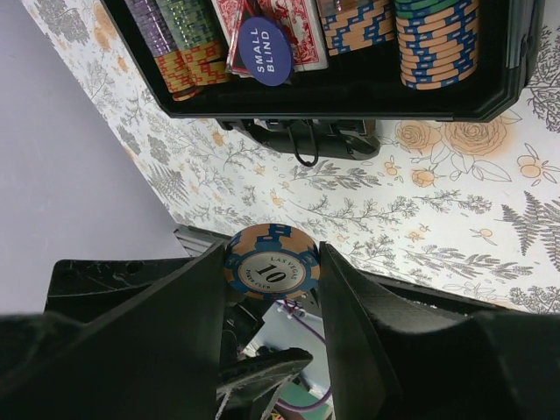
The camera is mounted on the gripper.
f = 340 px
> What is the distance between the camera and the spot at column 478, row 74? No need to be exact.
The spot at column 478, row 74 sits about 17 cm away.
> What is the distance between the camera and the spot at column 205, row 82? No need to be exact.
The spot at column 205, row 82 sits about 30 cm away.
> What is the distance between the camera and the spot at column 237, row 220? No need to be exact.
The spot at column 237, row 220 sits about 55 cm away.
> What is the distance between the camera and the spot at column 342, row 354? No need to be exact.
The spot at column 342, row 354 sits about 10 cm away.
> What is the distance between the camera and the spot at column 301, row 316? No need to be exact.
The spot at column 301, row 316 sits about 62 cm away.
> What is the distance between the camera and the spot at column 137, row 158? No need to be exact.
The spot at column 137, row 158 sits about 65 cm away.
